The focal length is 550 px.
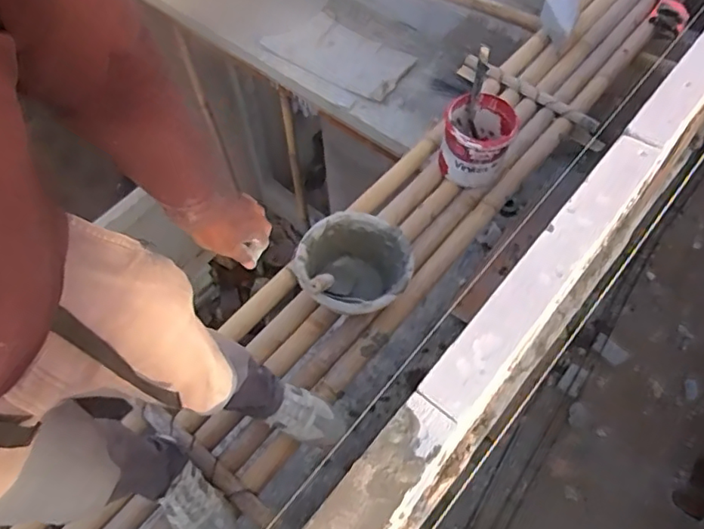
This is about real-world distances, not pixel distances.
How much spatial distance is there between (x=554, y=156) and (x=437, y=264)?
1.223 meters

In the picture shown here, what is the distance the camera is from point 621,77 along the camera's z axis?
1952 millimetres

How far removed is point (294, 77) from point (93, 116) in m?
2.252

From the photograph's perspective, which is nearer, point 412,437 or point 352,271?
point 412,437

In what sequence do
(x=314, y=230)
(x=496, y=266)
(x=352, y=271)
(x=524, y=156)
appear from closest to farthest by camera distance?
(x=314, y=230)
(x=352, y=271)
(x=524, y=156)
(x=496, y=266)

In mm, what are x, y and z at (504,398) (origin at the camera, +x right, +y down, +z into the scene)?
(373, 327, 1339)

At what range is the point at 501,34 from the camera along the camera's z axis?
2.324 metres

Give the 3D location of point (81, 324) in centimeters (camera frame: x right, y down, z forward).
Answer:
(-26.8, 6.0, 54.7)

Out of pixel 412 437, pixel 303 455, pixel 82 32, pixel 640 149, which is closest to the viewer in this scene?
pixel 82 32

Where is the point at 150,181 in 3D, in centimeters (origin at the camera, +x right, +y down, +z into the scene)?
(-20.5, -8.4, 56.0)

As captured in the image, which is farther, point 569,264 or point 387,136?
point 387,136

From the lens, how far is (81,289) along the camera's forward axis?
1.779 ft

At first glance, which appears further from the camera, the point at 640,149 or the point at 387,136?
the point at 387,136

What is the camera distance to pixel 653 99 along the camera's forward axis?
97.9 cm

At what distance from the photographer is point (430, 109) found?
8.173 ft

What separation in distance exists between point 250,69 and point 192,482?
206.0cm

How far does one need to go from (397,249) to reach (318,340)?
29.0 cm

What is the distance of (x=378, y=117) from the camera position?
242.5 cm

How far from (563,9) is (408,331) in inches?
45.48

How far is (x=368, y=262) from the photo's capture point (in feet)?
4.500

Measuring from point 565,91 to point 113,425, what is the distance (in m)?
1.572

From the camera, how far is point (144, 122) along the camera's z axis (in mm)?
482

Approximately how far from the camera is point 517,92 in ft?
5.473
